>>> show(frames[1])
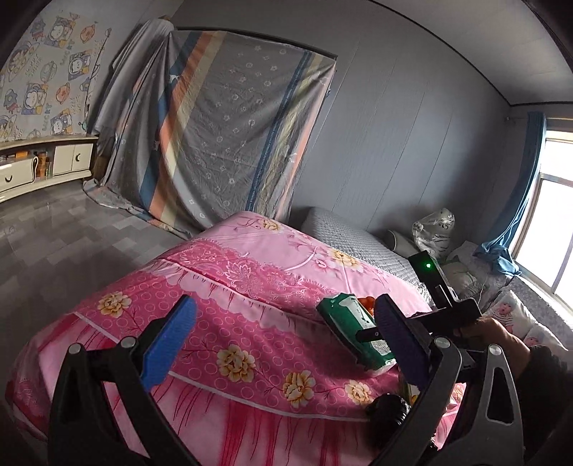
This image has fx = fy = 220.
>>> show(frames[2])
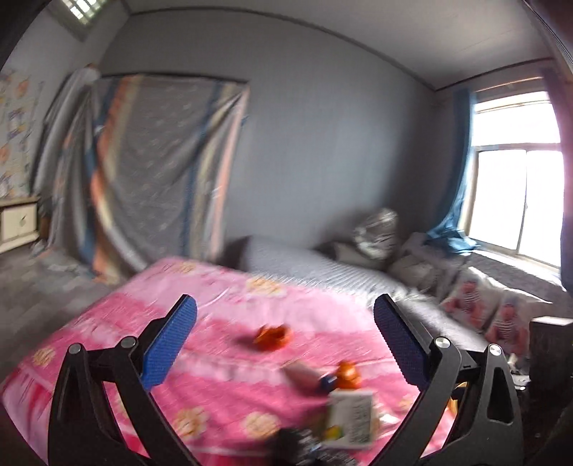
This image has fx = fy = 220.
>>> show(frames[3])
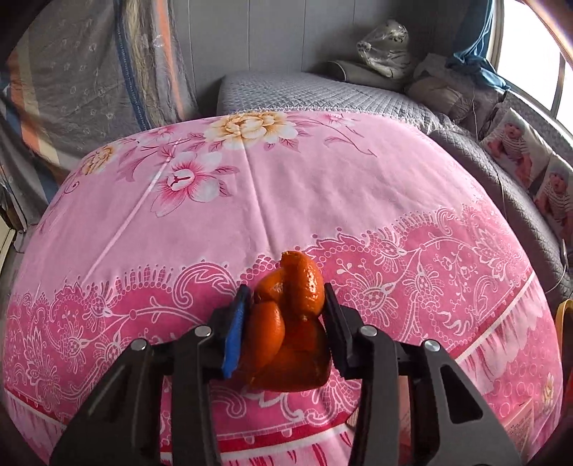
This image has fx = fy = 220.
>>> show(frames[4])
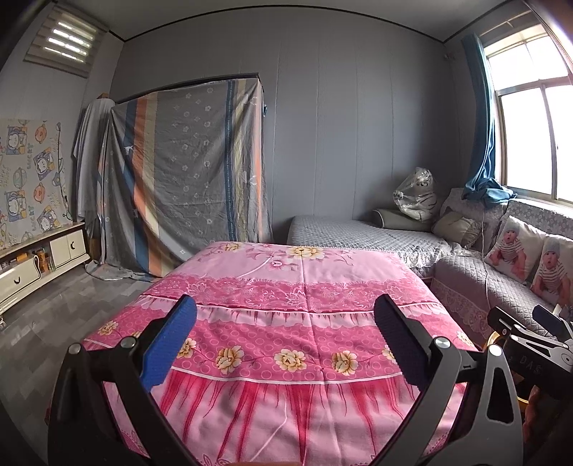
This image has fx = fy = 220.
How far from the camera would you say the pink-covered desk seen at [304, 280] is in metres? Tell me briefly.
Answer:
The camera is 0.56 metres from the pink-covered desk seen at [304, 280].
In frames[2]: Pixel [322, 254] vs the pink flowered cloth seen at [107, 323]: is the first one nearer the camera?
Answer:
Nope.
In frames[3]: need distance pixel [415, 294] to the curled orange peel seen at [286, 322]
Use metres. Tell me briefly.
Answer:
About 0.11 metres apart.
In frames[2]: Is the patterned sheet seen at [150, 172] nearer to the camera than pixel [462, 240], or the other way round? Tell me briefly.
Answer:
The patterned sheet seen at [150, 172] is closest.
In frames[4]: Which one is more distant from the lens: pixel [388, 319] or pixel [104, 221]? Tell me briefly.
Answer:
Pixel [104, 221] is the more distant one.
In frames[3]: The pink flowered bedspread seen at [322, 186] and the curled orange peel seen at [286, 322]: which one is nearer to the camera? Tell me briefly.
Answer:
The closer one is the curled orange peel.
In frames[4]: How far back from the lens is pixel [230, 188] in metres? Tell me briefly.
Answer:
1.54 metres or so.
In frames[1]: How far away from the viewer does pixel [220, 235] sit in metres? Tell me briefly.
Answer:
Around 0.49 metres.
